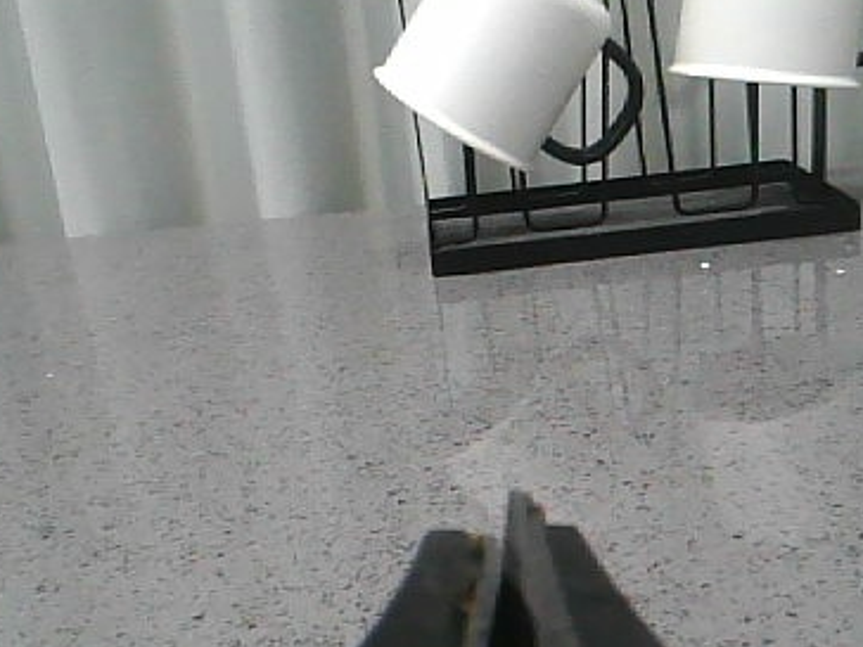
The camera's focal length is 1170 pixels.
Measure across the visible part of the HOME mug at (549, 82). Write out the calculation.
Physical size ≈ 12.5 cm
Endpoints: (420, 1), (627, 130)
Size in the image = √((627 - 420)² + (130 - 1)²) = 244 px
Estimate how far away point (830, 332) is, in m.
0.484
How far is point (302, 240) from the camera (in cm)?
71.6
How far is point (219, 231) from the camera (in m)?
0.764
